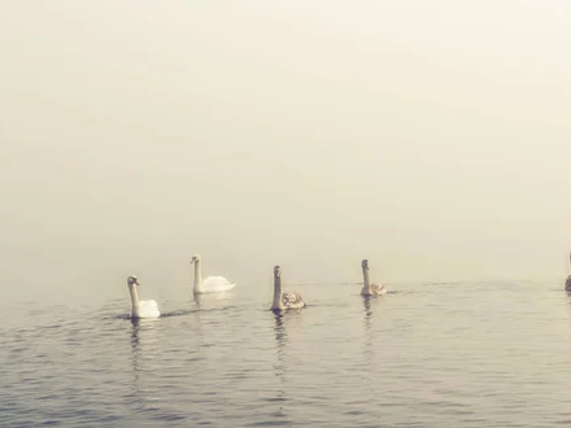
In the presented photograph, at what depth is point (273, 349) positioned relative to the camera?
3959 cm

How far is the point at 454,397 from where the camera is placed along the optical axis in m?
28.3

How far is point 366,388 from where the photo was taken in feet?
98.9

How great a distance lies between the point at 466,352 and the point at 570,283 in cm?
2755

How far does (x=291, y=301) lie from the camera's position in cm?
5467

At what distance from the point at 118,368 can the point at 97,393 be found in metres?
4.69

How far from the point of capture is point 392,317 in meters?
50.1

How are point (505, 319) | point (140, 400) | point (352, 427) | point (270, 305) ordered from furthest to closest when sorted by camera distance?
point (270, 305)
point (505, 319)
point (140, 400)
point (352, 427)

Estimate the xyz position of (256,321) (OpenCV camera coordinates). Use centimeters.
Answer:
(-147, 539, 5058)

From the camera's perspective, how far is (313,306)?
57288 millimetres

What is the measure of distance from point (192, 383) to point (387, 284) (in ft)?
142

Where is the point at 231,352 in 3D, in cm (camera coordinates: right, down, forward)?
(-209, 537, 3906)

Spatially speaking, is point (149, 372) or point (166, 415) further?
point (149, 372)

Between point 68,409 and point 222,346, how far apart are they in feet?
41.1

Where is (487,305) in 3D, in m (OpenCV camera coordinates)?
(10.97, 4.98, 54.89)

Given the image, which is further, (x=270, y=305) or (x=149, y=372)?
(x=270, y=305)

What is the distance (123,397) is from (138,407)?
6.03ft

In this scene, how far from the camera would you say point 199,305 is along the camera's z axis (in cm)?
6101

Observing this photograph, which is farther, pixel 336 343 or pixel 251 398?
pixel 336 343

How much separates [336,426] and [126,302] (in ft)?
138

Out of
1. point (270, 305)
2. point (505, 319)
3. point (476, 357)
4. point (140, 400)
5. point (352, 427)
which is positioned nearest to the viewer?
point (352, 427)

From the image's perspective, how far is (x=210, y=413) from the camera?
27.2m

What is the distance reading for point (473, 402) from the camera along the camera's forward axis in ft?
90.3
